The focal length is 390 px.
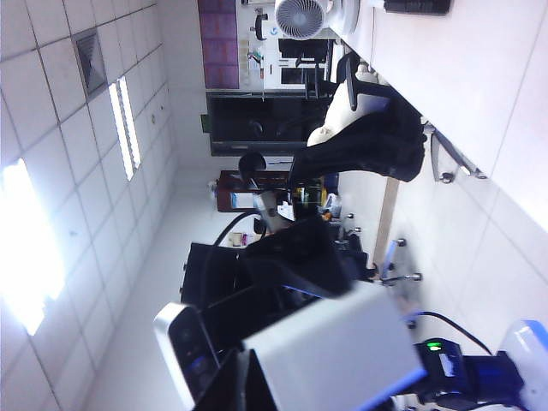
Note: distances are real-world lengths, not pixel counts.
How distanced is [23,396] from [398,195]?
10.350 ft

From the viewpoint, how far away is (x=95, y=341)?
3.854 m

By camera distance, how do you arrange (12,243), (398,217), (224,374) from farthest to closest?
(398,217), (12,243), (224,374)

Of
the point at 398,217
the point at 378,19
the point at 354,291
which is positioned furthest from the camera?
the point at 398,217

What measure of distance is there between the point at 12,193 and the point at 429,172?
276.5 cm

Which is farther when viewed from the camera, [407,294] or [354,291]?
[407,294]

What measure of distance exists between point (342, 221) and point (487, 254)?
3134mm

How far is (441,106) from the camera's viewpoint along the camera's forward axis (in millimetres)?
779

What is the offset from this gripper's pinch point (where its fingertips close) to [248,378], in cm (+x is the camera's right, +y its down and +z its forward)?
(0.2, 0.0, -1.2)

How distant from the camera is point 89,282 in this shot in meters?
3.705

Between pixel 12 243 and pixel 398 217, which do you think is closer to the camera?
pixel 12 243

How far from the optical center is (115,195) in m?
4.237

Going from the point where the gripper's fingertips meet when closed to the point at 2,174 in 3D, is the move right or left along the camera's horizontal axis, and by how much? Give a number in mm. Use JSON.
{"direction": "left", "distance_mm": 1765}

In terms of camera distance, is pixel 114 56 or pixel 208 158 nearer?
pixel 114 56

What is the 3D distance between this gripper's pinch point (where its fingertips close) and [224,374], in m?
0.011

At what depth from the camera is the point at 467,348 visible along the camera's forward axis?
2014 mm

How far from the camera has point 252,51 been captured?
5710 millimetres

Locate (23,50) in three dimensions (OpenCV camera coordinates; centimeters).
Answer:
(-175.2, -105.1, 267.0)

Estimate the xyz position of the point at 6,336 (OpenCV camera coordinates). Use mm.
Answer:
(-1804, 874, 2575)

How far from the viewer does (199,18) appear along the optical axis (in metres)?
5.544

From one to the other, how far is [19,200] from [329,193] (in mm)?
3797

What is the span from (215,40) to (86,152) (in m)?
2.934

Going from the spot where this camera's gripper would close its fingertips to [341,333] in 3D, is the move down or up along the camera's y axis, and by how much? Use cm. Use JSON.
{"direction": "down", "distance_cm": 2.1}

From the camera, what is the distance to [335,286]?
0.208 metres

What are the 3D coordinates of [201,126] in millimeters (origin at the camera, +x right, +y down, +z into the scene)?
(-1242, -1250, 6257)

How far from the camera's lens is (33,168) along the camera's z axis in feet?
9.311

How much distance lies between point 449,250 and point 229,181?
4.210m
